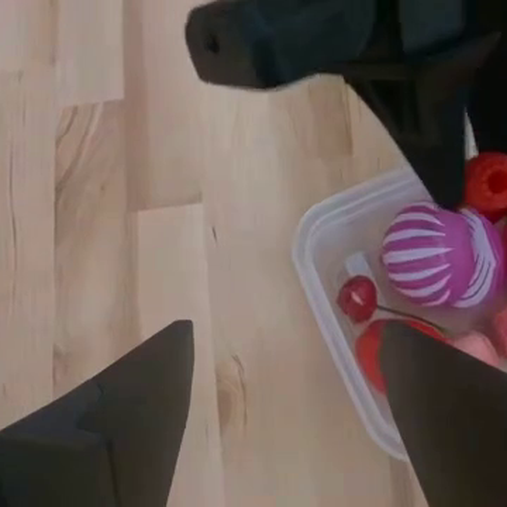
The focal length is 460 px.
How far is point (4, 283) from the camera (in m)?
0.270
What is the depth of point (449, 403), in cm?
7.6
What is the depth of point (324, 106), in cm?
28.3
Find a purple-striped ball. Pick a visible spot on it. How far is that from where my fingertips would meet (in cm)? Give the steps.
Where the fingertips would meet: at (294, 334), depth ≈ 10.9 cm
Purple-striped ball: at (444, 257), depth ≈ 20.7 cm
Ahead = object depth − fingertip depth = 20.7 − 10.9 = 9.8 cm
Right of the fingertips ≈ 7.8 cm
Down from the fingertips ≈ -1.8 cm
Distance = √(ahead² + right² + down²) = √(9.8² + 7.8² + (-1.8)²) = 12.7 cm
